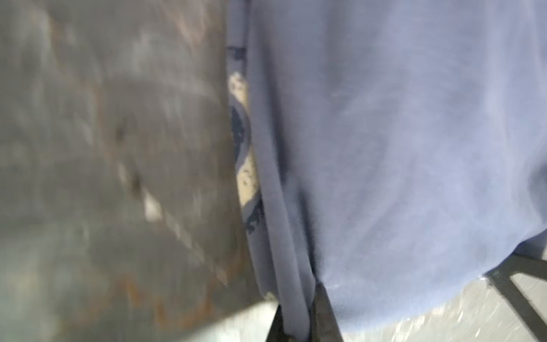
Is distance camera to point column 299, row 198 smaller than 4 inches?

Yes

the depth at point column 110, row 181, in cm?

7.1 centimetres

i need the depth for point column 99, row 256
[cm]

7.5 centimetres

